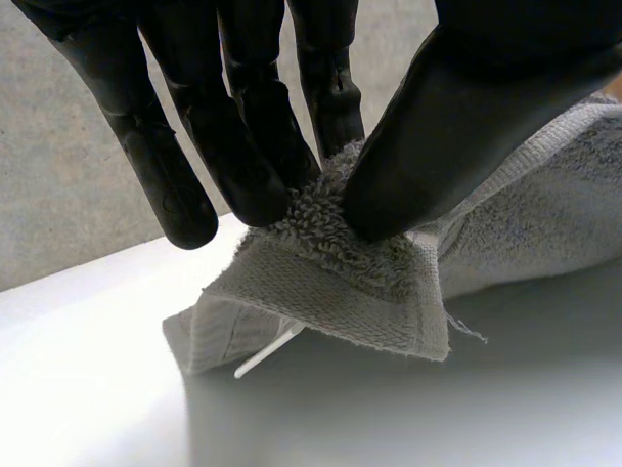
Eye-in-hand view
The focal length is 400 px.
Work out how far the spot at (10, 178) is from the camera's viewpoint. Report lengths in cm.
57.6 cm

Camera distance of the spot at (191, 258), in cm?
58.9 cm

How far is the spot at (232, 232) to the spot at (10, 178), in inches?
12.9 in

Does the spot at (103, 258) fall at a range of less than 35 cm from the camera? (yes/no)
no

